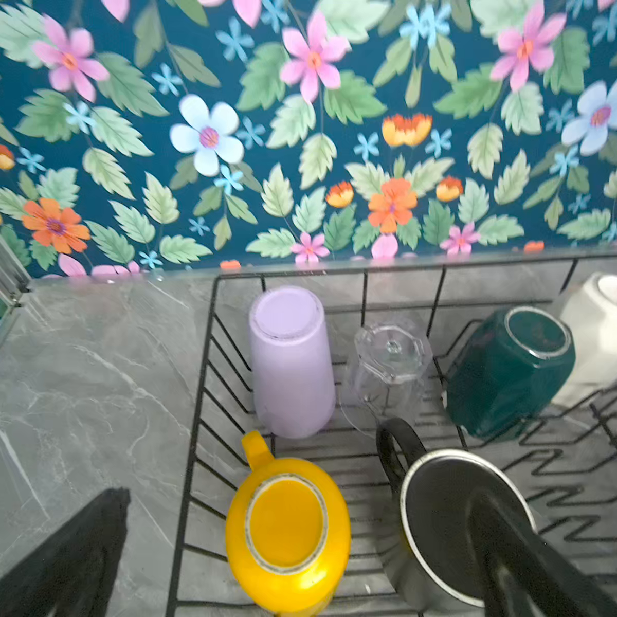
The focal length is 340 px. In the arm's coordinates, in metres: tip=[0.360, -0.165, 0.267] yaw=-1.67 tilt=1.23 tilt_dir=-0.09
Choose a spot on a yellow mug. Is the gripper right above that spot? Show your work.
Yellow mug: pixel (286, 533)
Going straight down, the gripper lands at: (297, 590)
Gap right in the picture ≈ -0.006 m
Gap up in the picture ≈ 0.026 m
Picture right, in the arm's axes = (cos(yaw), sin(yaw)) = (cos(-1.67), sin(-1.67)) = (-0.099, -0.995)
Picture up, in the arm's axes = (-sin(yaw), cos(yaw)) = (0.995, -0.099)
Move = gap right × picture right + gap up × picture up = -0.006 × (-0.099, -0.995) + 0.026 × (0.995, -0.099) = (0.026, 0.003) m
New position = tip + move = (0.360, -0.165) + (0.026, 0.003) = (0.386, -0.162) m
Length of the move = √(0.026² + 0.003²) = 0.026 m
Lined up (within 0.02 m)? 0.026 ≥ 0.02, so no
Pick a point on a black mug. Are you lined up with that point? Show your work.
Black mug: pixel (438, 508)
Going straight down, the gripper lands at: (297, 590)
Gap right in the picture ≈ 0.089 m
Gap up in the picture ≈ 0.037 m
Picture right, in the arm's axes = (cos(yaw), sin(yaw)) = (cos(-1.67), sin(-1.67)) = (-0.099, -0.995)
Picture up, in the arm's axes = (-sin(yaw), cos(yaw)) = (0.995, -0.099)
Move = gap right × picture right + gap up × picture up = 0.089 × (-0.099, -0.995) + 0.037 × (0.995, -0.099) = (0.028, -0.092) m
New position = tip + move = (0.360, -0.165) + (0.028, -0.092) = (0.388, -0.257) m
Length of the move = √(0.028² + (-0.092)²) = 0.096 m
Lined up (within 0.02 m)? 0.096 ≥ 0.02, so no
